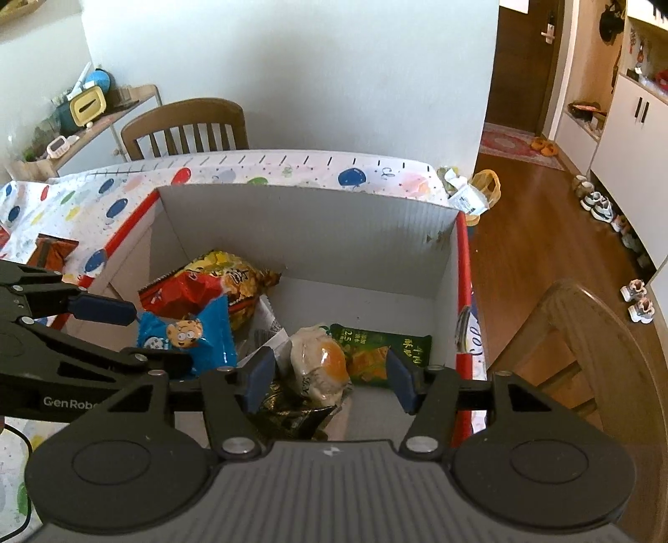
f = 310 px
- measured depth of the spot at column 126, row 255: 9 inches
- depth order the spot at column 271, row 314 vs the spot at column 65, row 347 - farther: The spot at column 271, row 314
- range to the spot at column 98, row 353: 4 inches
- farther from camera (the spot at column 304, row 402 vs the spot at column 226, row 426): The spot at column 304, row 402
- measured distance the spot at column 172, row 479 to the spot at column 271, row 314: 8 inches
